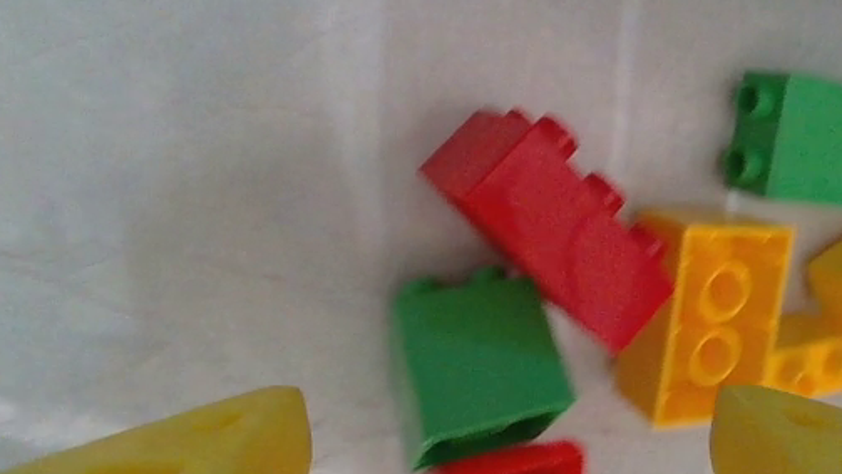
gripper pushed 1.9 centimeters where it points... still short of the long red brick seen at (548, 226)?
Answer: Yes.
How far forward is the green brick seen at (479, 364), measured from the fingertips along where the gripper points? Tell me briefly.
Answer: 3.0 centimeters from the fingertips.
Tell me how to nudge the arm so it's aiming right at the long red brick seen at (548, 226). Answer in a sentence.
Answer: Move 0.7 centimeters right and 1.0 centimeters up.
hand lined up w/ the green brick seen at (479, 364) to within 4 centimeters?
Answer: Yes.
